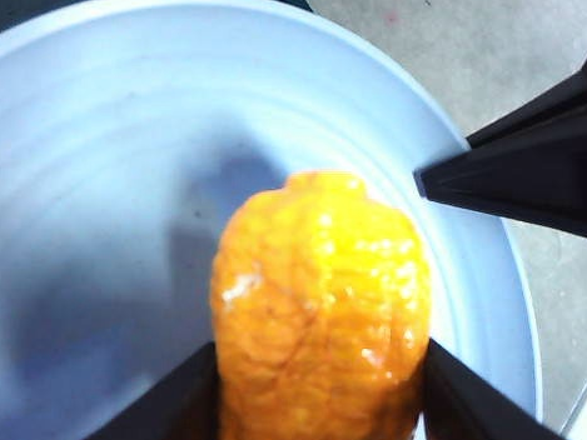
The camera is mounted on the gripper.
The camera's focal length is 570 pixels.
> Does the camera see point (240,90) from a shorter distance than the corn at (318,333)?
No
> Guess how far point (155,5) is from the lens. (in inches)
5.4
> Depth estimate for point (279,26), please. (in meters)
0.155
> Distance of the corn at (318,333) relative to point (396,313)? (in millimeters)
15
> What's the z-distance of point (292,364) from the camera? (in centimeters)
9.6
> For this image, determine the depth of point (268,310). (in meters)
0.097
